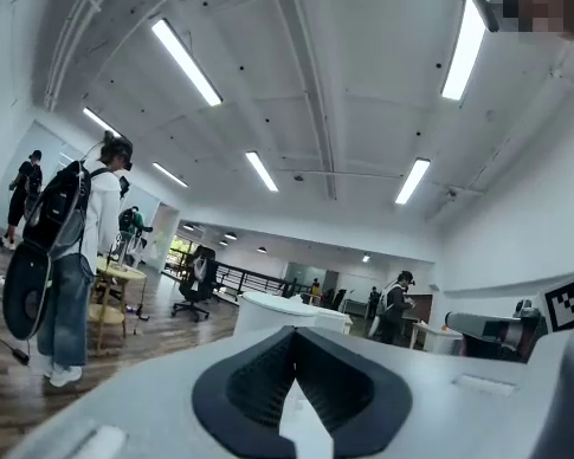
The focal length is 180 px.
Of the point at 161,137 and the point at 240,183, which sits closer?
the point at 161,137

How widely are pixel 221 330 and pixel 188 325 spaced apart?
0.475 metres

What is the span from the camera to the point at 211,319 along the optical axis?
258.7 cm

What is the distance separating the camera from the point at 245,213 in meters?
5.043

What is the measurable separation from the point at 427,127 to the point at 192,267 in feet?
12.441

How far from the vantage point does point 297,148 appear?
335.6cm

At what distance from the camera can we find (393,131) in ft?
7.152

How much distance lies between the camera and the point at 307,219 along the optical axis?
14.778 ft

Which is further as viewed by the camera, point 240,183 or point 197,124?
point 240,183

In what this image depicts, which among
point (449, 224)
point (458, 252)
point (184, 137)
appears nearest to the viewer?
point (458, 252)

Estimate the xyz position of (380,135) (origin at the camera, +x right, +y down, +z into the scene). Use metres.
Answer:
(1.386, -1.432, 2.342)

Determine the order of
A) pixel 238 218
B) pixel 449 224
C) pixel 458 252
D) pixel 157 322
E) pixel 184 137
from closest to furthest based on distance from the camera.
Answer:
pixel 157 322
pixel 458 252
pixel 449 224
pixel 184 137
pixel 238 218

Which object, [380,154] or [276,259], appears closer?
[380,154]

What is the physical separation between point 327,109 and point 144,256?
265.09 inches

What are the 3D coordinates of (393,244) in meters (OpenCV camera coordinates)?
(2.421, 0.315, 3.681)

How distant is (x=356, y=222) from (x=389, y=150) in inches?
76.52

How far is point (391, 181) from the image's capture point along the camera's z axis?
3147mm

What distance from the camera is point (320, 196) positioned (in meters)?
4.594

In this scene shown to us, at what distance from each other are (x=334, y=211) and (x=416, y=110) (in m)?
2.883

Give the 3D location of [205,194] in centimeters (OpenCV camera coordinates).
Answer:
(-272.9, -119.0, 568.1)

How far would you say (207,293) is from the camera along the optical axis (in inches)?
97.15

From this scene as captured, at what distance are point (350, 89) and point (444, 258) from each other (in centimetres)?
371.5

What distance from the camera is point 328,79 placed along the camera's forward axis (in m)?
1.779
